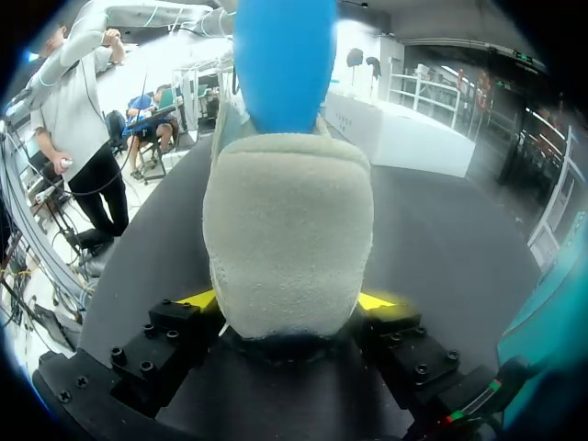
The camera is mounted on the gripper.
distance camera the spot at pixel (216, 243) 2.7 in
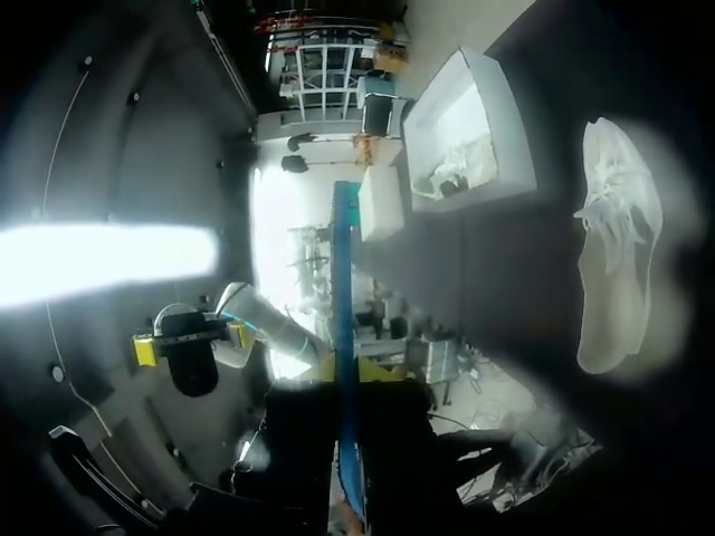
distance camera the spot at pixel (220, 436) 122.0 in
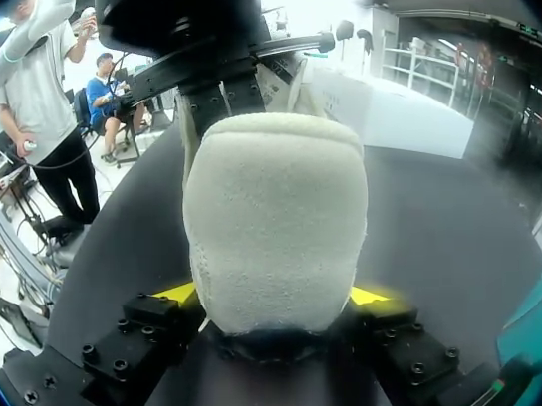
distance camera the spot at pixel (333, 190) 2.5 in
